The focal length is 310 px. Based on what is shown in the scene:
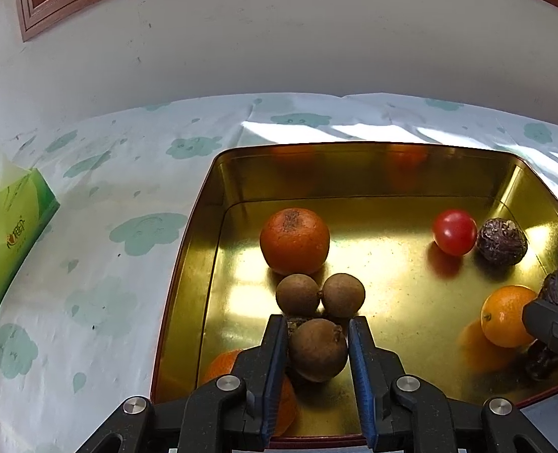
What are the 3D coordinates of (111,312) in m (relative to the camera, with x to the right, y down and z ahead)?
(-0.113, 0.055, 0.178)

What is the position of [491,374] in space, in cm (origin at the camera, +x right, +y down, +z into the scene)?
(11.4, 8.1, 12.5)

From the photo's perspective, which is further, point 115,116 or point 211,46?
point 211,46

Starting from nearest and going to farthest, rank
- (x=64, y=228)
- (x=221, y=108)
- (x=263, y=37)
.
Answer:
(x=64, y=228)
(x=221, y=108)
(x=263, y=37)

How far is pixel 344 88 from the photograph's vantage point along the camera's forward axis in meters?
0.507

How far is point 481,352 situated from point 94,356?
0.231 metres

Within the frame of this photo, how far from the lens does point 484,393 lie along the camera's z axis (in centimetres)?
11.9

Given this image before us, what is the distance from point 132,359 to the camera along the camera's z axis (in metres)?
0.154

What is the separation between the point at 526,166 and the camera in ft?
0.585

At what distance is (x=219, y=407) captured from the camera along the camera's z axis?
6.6 centimetres

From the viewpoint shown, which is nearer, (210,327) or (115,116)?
(210,327)

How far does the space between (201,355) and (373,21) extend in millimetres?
523

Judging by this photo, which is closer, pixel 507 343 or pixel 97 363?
pixel 507 343

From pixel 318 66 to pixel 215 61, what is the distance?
186 mm

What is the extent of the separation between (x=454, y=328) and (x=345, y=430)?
85mm

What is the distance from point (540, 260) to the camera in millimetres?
170

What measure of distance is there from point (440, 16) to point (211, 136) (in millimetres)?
425

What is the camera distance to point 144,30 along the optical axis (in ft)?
1.523

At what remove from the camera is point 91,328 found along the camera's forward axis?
0.170 metres

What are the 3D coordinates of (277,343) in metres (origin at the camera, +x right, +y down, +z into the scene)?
(-0.001, 0.039, 0.098)

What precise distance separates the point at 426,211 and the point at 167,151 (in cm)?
26.7

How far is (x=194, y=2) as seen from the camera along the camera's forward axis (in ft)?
1.395

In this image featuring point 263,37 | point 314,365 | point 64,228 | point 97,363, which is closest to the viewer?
point 314,365
